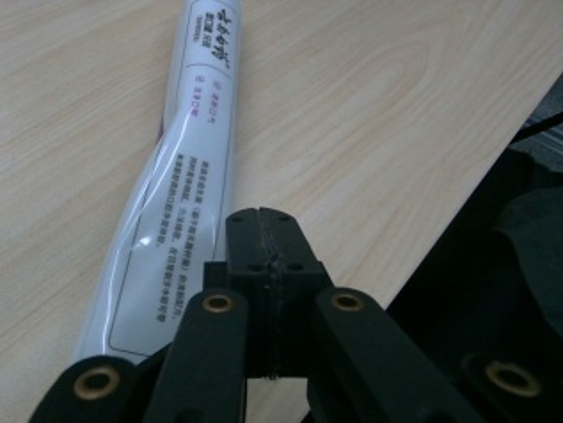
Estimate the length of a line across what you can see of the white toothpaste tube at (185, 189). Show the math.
Actual span ≈ 3.0 cm
Opposite edges: (141, 175), (229, 203)
Span in pixels = √((229 - 141)² + (203 - 175)²) = 92 px
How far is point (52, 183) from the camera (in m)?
0.15
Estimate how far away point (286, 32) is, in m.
0.21
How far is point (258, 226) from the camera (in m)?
0.10
